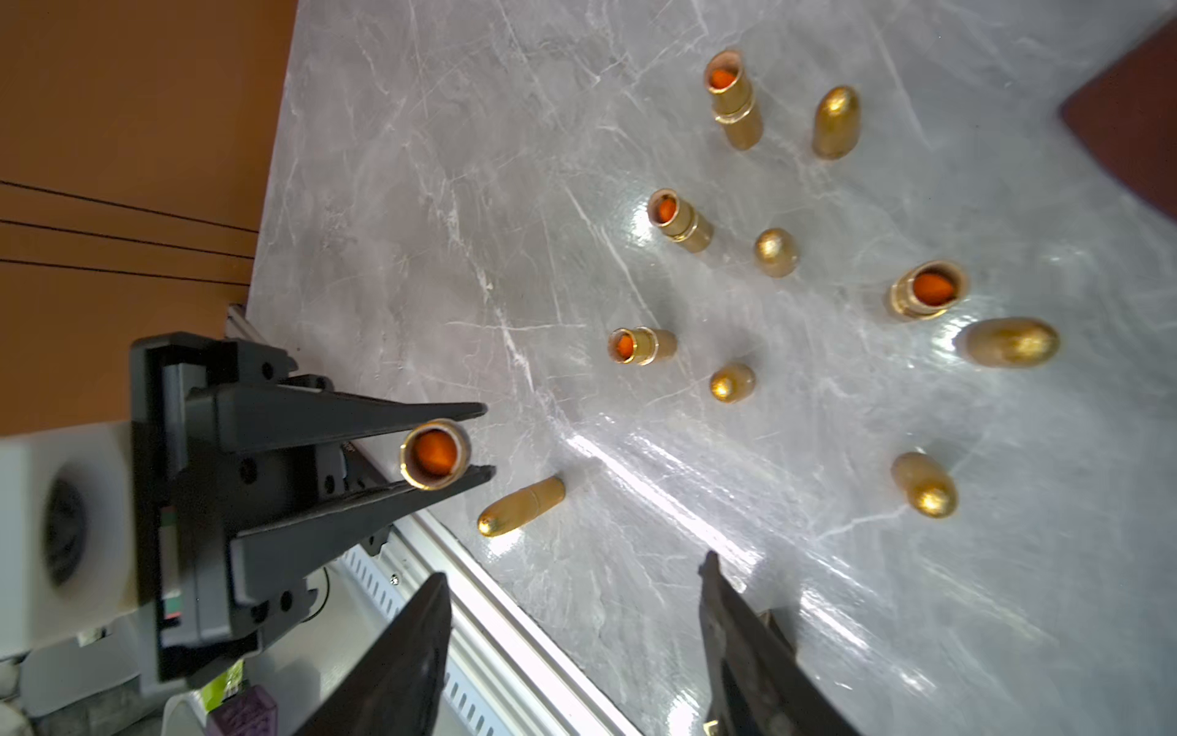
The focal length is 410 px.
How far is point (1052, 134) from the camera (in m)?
0.166
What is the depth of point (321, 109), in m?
0.443
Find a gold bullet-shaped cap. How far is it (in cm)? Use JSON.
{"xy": [840, 111], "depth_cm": 17.2}
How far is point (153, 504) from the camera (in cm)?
12.3
